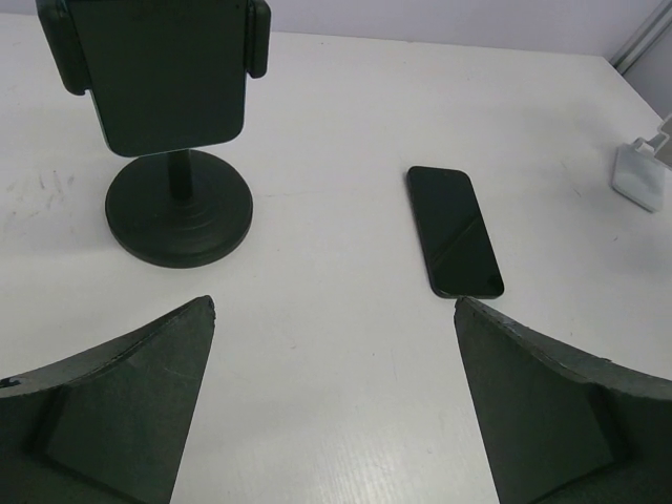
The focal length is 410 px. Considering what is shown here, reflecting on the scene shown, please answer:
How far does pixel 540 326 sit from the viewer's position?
36.7cm

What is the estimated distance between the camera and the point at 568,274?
1.344 feet

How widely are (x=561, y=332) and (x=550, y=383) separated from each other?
0.331 m

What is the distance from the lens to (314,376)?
0.958 ft

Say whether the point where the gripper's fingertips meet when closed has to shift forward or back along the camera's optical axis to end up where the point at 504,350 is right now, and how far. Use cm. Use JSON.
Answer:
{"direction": "back", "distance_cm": 4.5}

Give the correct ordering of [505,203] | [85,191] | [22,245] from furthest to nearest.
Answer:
[505,203] → [85,191] → [22,245]

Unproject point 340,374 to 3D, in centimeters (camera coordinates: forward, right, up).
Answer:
(29.8, 0.2, -8.3)

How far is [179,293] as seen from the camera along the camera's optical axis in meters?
0.299

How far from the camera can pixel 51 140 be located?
34.0 centimetres

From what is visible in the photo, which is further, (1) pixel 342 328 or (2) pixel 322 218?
(2) pixel 322 218

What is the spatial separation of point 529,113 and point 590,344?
330mm

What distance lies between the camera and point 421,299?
0.349 m

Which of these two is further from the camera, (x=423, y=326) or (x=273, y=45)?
(x=273, y=45)

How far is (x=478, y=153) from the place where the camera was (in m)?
0.476

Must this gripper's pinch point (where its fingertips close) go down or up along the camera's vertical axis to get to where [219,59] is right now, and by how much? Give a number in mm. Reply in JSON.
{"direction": "up", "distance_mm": 110}

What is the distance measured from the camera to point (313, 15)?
501mm

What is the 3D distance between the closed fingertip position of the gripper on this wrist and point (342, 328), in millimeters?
172

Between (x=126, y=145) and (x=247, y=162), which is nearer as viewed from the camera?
(x=126, y=145)

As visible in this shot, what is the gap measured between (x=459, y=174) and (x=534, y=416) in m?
0.376

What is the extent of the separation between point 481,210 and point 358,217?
0.456ft

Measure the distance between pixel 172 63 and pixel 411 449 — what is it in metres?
0.270

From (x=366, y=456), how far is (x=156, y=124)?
0.236m

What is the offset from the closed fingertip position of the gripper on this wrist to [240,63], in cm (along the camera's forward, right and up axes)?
(4.7, -4.5, 11.1)

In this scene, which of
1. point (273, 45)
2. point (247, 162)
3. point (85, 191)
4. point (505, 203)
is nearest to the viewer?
point (85, 191)

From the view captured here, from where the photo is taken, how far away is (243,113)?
22.2 cm

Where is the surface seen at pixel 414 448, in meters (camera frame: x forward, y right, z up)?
(0.283, 0.052, -0.131)

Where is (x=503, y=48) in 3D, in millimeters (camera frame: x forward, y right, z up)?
(635, 256, 326)
